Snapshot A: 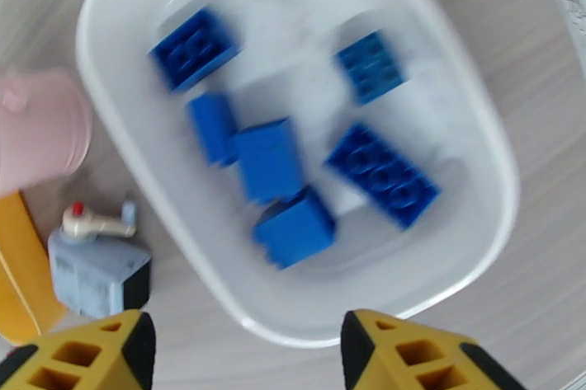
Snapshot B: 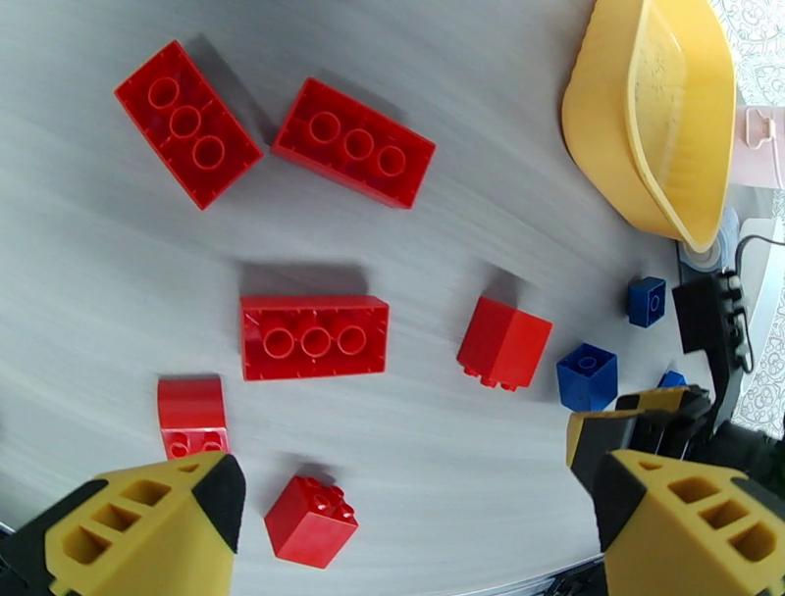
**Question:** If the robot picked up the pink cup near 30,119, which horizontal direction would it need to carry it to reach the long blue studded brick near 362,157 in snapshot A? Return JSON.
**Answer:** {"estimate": "right"}

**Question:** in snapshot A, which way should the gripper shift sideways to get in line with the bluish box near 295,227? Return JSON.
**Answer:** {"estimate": "right"}

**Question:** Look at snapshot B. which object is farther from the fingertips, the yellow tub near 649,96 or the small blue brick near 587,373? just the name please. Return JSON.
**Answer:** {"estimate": "yellow tub"}

